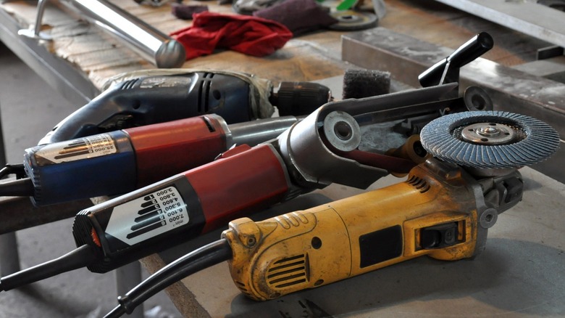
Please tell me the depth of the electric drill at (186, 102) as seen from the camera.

1122 millimeters

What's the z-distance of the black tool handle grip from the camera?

1056 millimeters

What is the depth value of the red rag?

1500 millimeters

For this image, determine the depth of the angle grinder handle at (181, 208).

924 millimeters

